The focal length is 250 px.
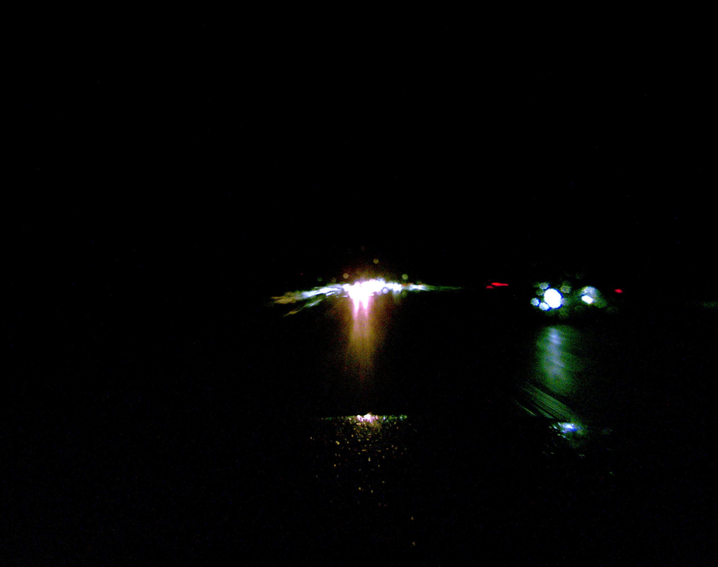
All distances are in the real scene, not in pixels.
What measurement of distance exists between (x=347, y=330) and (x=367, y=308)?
8.07 m

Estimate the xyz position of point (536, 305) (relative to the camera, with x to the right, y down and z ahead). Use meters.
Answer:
(7.72, 0.83, 11.04)

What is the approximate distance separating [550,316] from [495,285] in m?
2.82

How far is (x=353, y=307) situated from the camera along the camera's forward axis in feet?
59.4

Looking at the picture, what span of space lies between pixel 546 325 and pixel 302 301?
19.3 m

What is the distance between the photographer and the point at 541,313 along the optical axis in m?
11.3

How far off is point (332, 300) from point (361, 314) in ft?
41.2

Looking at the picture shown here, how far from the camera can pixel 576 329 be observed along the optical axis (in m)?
8.08

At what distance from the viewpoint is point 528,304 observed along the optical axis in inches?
435

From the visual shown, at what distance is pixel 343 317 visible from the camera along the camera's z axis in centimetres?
1243

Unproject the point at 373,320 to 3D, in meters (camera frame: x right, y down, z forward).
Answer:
(0.57, 1.51, 11.26)

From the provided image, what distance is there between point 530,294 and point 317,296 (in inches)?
989

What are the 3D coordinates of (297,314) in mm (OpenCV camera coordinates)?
(-3657, 1633, 14615)

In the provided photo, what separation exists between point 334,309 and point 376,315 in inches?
172

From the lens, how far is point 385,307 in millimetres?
17482

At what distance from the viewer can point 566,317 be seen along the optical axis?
10.5 metres

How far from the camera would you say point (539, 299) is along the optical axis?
11044mm

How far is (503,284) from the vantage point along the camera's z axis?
13.1 meters
